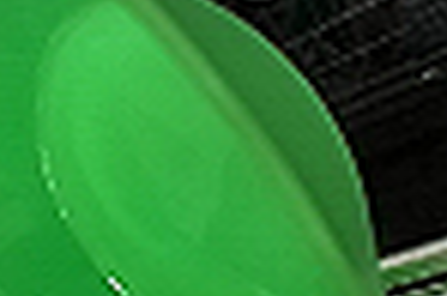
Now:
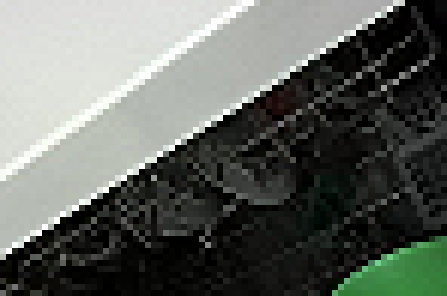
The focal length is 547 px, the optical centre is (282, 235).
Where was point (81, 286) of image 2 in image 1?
hidden
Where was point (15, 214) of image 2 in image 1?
out of view
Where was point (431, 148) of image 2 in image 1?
out of view
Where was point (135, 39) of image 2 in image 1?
out of view
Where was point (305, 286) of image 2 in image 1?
hidden
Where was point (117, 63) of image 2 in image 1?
out of view
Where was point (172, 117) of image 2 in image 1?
out of view
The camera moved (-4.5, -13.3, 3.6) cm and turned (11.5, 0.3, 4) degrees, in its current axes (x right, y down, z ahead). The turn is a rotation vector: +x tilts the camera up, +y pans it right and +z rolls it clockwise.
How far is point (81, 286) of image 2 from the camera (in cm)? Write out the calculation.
In image 1: hidden, so can't triangulate
Depth ~ 93.3 cm
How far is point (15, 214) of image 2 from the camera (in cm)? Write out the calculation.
In image 1: out of view, so can't triangulate
Depth ~ 21.3 cm
